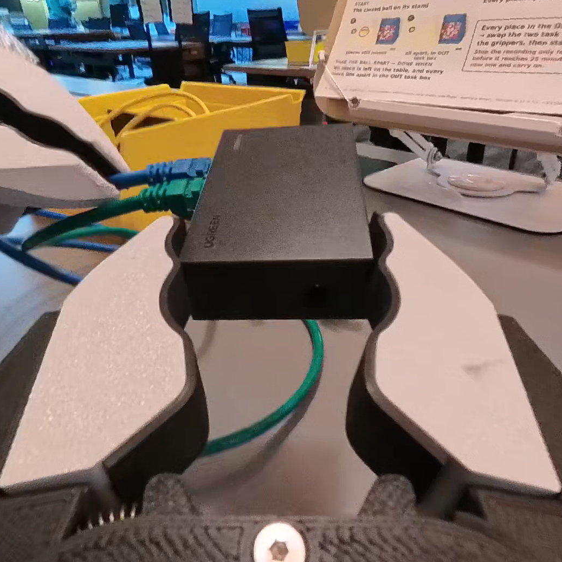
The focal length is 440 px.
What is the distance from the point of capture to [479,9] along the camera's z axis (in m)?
0.369

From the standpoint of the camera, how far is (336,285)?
0.117 m

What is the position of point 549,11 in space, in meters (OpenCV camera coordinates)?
(0.217, -0.220, 0.339)

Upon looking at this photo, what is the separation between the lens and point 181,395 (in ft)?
0.243

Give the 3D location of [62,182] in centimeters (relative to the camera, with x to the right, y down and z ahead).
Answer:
(-8.1, -3.7, 15.8)

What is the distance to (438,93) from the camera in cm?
38.2

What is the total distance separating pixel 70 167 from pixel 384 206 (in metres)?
0.367

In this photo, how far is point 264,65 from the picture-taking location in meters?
2.258

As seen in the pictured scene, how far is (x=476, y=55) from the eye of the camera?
368mm

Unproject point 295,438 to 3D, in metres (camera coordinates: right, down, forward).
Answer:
(0.006, 0.074, 0.215)

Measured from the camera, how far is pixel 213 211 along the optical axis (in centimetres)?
13.0

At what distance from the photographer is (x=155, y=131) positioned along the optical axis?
356mm

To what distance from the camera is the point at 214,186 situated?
14.1 cm

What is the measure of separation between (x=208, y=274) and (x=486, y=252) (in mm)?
324
